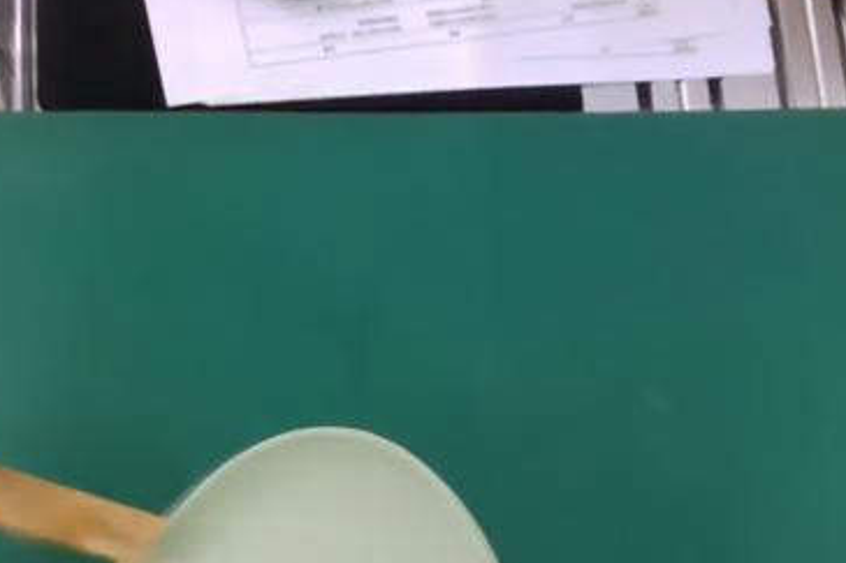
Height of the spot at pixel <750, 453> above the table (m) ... 0.00
